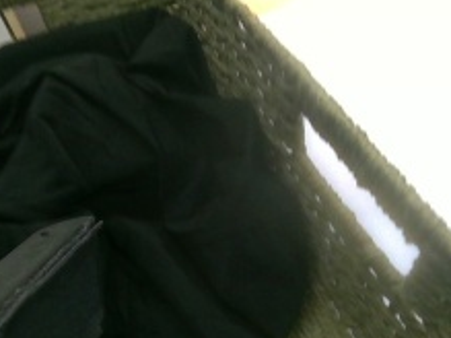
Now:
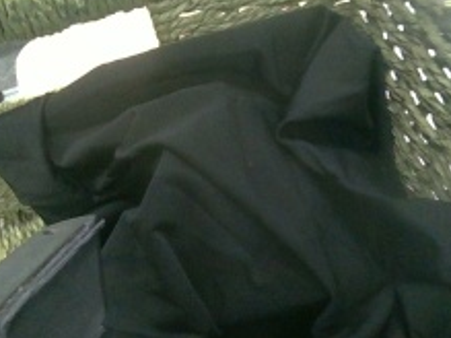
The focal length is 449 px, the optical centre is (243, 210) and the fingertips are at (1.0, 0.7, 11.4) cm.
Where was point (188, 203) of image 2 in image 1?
[66, 108]
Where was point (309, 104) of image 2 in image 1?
[146, 55]
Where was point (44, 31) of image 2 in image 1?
out of view
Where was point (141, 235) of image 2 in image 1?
[33, 130]
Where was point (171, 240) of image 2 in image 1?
[56, 131]
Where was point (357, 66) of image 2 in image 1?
[178, 36]
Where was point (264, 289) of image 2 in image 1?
[116, 157]
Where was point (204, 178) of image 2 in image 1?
[76, 93]
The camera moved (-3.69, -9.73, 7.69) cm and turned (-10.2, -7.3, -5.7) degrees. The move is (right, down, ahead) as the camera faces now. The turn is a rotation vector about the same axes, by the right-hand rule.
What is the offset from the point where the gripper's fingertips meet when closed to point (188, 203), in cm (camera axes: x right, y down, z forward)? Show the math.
Same point in image 1: (66, 108)
Lens distortion: small
Without the rotation = (66, 108) rotated by (10.2, 7.3, 5.7) degrees = (136, 11)
Parallax in y = 11 − 203 = -192 px
Pixels from centre = 11 − 210 = -199 px
Depth = (focal length × move down − pixels from centre × move ahead) / parallax = (449 × (-9.73) − (-199) × 7.69) / (-192) = (-4368.77 − (-1530.31)) / (-192) = -2838.46 / (-192) = 14.8 cm
Right of the camera = (x − centre x) × depth / focal length = (188 − 243) × 14.8 / 449 = -1.8 cm
Down from the camera = (y − centre y) × depth / focal length = (203 − 210) × 14.8 / 449 = -0.2 cm
Offset = (right, down, depth) − fingertips = (-1.8, -0.2, 14.8) − (1.0, 0.7, 11.4) = (-2.8, -0.9, 3.4) cm
Is that point where the fingertips would close? no
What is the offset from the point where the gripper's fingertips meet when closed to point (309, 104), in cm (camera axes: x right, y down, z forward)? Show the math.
Same point in image 1: (146, 55)
Lens distortion: small
Without the rotation = (146, 55) rotated by (10.2, 7.3, 5.7) degrees = (220, -44)
Parallax in y = -44 − 104 = -148 px
Pixels from centre = -44 − 210 = -254 px
Depth = (focal length × move down − pixels from centre × move ahead) / parallax = (449 × (-9.73) − (-254) × 7.69) / (-148) = (-4368.77 − (-1953.26)) / (-148) = -2415.51 / (-148) = 16.3 cm
Right of the camera = (x − centre x) × depth / focal length = (309 − 243) × 16.3 / 449 = 2.4 cm
Down from the camera = (y − centre y) × depth / focal length = (104 − 210) × 16.3 / 449 = -3.8 cm
Offset = (right, down, depth) − fingertips = (2.4, -3.8, 16.3) − (1.0, 0.7, 11.4) = (1.4, -4.5, 4.9) cm
Is that point where the fingertips would close? no
